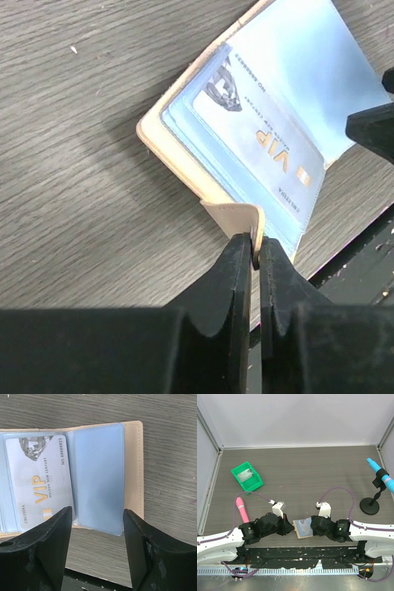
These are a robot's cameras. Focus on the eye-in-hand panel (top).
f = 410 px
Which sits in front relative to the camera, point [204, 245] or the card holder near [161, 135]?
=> I'd say the card holder near [161, 135].
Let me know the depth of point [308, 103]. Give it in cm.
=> Approximately 22.7 cm.
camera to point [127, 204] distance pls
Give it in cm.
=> I'd estimate 20.3 cm.
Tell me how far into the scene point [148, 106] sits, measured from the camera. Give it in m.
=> Roughly 0.206 m from the viewpoint.
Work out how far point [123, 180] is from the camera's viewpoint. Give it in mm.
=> It's 202 mm away.
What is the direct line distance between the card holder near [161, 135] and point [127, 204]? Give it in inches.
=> Estimated: 1.7 in.
